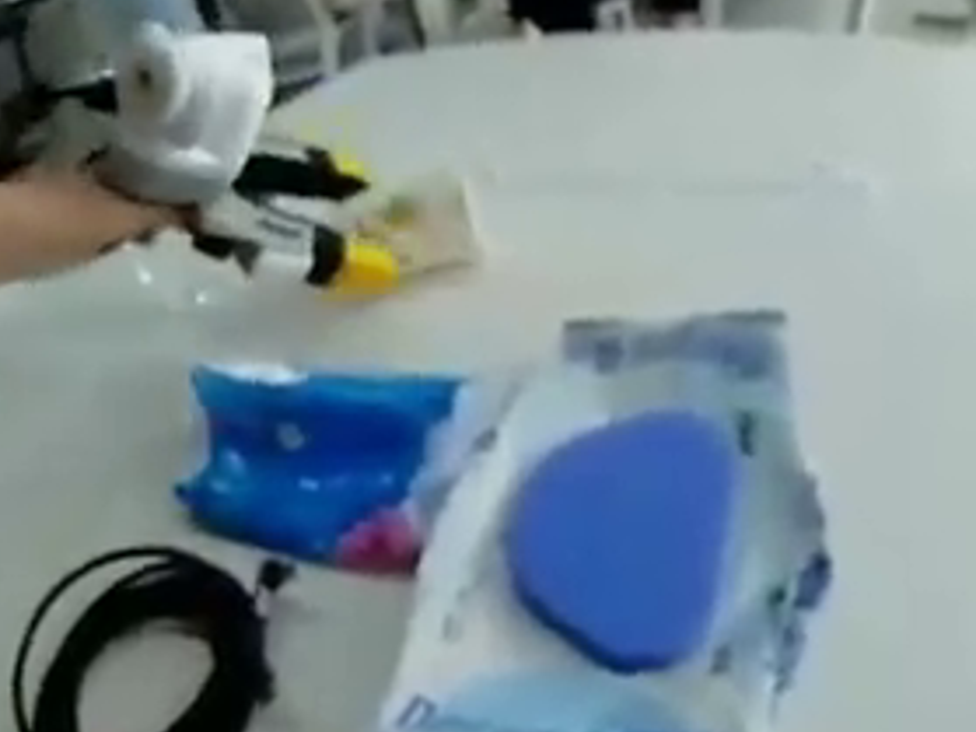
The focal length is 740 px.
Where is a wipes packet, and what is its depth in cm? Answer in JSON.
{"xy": [512, 702], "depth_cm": 19.9}
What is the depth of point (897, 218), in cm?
42.6
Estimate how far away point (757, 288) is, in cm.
37.3
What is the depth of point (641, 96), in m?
0.67
